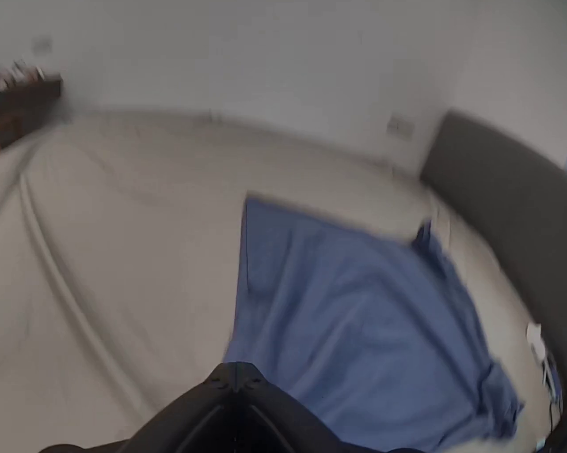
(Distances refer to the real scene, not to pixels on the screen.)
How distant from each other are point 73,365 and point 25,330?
9.0cm

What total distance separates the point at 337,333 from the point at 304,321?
0.051 m

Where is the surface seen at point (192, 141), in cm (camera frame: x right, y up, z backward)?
(-31.4, 31.4, -83.9)

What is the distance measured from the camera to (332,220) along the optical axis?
0.601 meters

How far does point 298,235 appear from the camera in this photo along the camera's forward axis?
50.1 centimetres

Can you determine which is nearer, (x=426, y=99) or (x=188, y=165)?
(x=188, y=165)

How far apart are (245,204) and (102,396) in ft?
1.480

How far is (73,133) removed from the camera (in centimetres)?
72.2

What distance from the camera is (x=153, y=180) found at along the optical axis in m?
0.536

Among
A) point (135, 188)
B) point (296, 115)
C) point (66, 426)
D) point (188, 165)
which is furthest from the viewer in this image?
point (296, 115)

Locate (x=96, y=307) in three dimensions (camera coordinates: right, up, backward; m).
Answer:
(-0.230, -0.097, -0.240)

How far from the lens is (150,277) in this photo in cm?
30.9

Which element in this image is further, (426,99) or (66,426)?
(426,99)

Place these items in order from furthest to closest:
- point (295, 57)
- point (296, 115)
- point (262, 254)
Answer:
point (296, 115) → point (295, 57) → point (262, 254)

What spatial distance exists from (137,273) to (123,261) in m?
0.035

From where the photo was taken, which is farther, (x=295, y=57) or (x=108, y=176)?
(x=295, y=57)

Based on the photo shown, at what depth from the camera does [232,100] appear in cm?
119.1

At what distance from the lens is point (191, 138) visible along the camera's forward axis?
869 mm

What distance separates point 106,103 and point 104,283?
1.359m

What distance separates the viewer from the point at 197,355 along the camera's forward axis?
24.0 centimetres

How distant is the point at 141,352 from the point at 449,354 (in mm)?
478

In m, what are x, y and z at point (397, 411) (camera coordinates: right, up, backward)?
(0.158, -0.225, -0.243)

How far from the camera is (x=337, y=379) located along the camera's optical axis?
26.6 centimetres
